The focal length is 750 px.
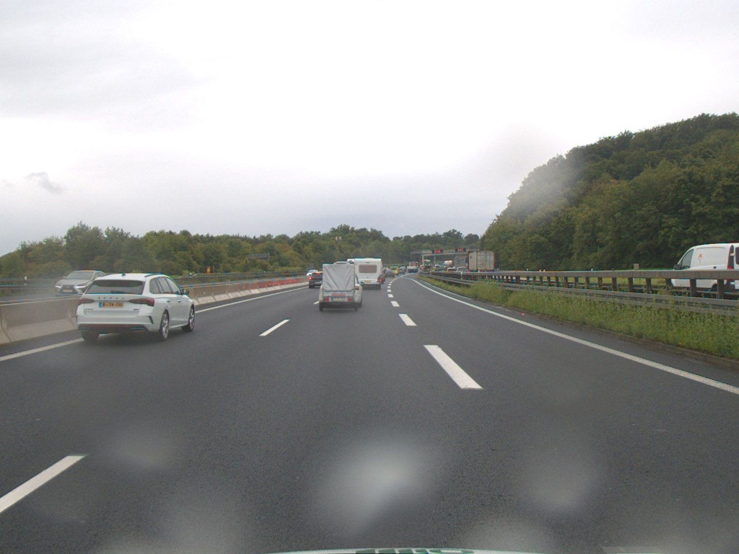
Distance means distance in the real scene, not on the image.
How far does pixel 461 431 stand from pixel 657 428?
6.50ft

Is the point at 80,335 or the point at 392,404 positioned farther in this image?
the point at 80,335

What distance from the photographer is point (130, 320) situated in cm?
1498

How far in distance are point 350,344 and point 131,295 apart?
4545 millimetres

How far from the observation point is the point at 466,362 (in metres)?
13.0

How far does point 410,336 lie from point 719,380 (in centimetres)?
820

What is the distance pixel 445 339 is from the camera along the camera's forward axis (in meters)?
17.3

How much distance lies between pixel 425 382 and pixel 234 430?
3867mm

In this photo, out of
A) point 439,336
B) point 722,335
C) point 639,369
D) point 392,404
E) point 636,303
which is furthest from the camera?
point 636,303

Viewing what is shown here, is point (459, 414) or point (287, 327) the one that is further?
point (287, 327)

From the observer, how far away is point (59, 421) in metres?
7.80

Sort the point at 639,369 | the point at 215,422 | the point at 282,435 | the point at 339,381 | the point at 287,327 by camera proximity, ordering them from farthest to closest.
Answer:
the point at 287,327, the point at 639,369, the point at 339,381, the point at 215,422, the point at 282,435

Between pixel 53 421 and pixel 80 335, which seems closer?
pixel 53 421

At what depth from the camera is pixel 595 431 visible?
24.0 feet

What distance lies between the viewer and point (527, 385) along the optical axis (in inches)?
403

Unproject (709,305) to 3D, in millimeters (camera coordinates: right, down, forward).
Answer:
(6923, 557, 15123)

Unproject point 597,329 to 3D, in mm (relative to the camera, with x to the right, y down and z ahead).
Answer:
(6266, 1372, 20416)

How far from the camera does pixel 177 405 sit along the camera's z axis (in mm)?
8610

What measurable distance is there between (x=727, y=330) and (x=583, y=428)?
7.86 metres

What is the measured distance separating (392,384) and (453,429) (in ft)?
9.38

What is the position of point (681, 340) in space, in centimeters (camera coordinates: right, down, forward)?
(638, 124, 1522)

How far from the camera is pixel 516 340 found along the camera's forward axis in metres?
17.3

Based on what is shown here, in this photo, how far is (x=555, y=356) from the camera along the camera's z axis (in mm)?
13778
